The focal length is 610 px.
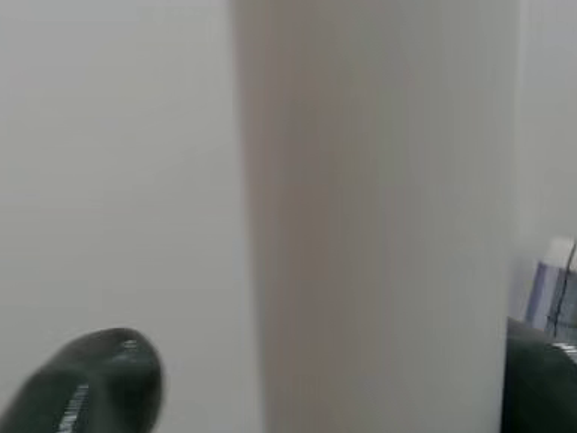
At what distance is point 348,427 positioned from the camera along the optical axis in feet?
0.22

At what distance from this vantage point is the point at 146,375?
0.280 ft

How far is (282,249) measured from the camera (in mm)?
63

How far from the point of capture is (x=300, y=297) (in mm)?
64

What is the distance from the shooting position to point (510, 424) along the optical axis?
0.08 meters

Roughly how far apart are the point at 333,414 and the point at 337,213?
2.2cm

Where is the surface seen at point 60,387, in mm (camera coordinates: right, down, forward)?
(-28, 21, 72)

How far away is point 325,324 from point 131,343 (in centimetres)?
3.9

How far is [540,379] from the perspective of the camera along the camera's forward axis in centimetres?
7.5

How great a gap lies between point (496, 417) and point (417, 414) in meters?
0.01

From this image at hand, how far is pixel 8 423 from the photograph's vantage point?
6.6 cm

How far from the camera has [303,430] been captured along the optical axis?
6.7cm

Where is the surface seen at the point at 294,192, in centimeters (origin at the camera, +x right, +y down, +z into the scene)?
(0.0, -0.2, 6.2)

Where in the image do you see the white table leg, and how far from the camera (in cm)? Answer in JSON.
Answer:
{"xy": [375, 241], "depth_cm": 6.2}
